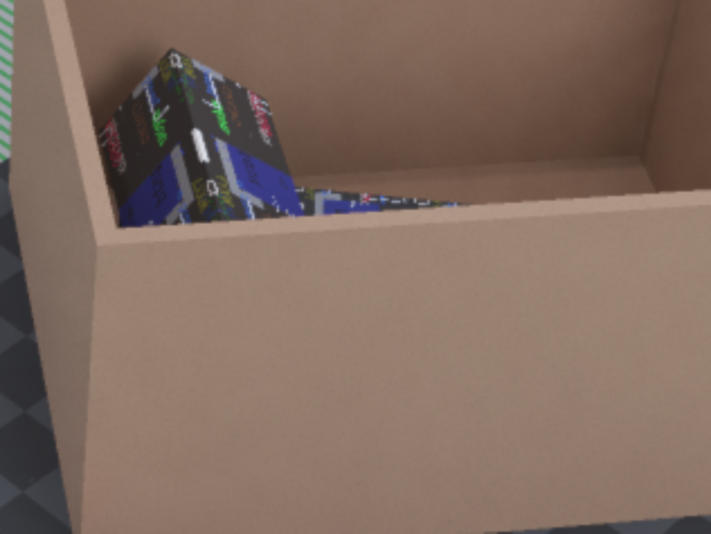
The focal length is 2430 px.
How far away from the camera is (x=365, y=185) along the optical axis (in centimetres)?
147.9

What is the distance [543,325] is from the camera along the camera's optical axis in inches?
46.72

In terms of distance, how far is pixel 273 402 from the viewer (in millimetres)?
1182

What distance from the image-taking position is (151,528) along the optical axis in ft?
4.018

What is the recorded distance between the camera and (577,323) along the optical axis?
46.89 inches

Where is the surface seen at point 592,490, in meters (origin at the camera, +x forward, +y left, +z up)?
(1.279, -0.122, -0.115)

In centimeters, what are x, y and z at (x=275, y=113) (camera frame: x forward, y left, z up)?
(144.1, 4.7, 9.0)

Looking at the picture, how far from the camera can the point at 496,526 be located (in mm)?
1282

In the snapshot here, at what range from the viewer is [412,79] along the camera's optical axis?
1447mm

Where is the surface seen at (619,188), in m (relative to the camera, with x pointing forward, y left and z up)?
(1.504, -0.160, 0.048)

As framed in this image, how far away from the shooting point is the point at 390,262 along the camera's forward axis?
1135mm

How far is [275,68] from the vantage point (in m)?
1.418
